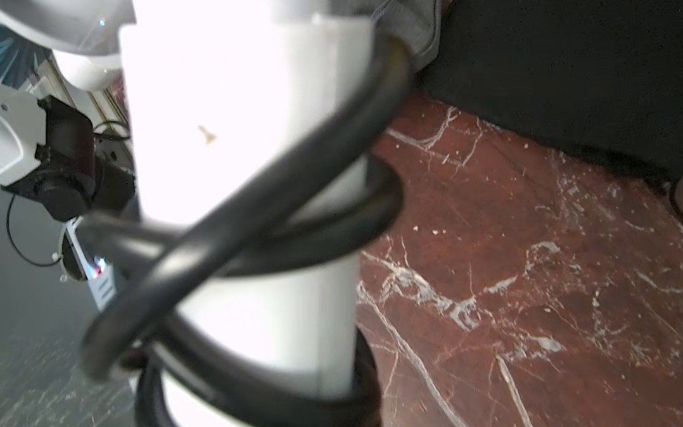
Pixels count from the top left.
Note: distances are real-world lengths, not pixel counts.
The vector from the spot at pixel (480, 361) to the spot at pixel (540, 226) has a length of 0.103 meters.
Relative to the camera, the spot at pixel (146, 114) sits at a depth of 0.049 meters.
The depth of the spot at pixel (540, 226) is 0.354 meters.
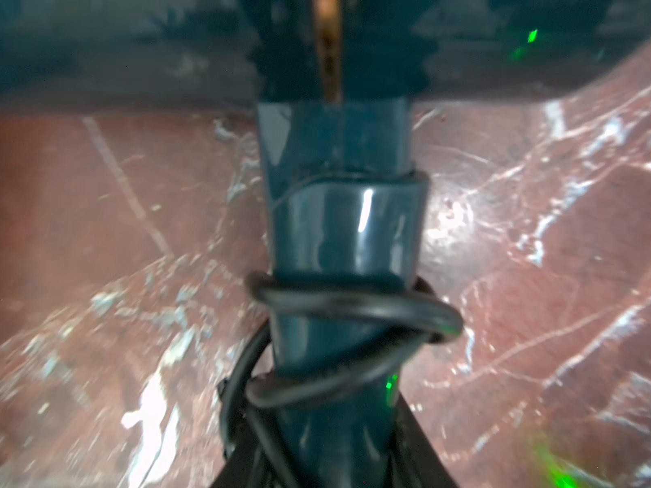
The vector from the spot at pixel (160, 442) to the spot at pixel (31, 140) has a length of 0.124 meters.
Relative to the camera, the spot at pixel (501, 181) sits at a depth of 0.088 meters.
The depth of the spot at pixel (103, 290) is 0.107 meters.
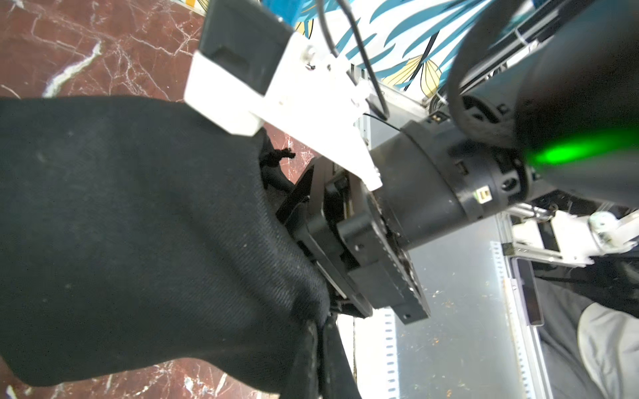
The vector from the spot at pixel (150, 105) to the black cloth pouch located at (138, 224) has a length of 0.047 meters.
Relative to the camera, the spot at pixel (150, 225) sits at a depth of 0.086 meters.
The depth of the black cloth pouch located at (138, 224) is 0.085 meters.
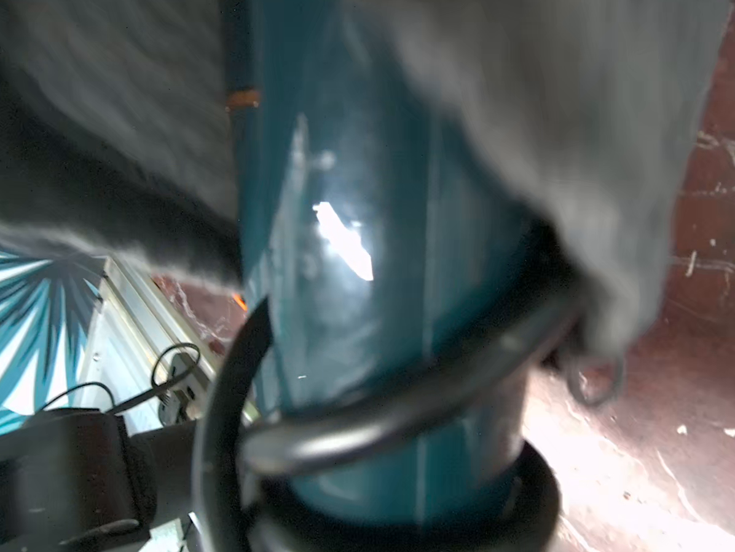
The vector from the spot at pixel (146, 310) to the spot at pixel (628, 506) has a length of 0.462 meters.
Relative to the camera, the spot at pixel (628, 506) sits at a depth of 0.168 meters.
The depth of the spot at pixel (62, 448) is 0.249 meters.
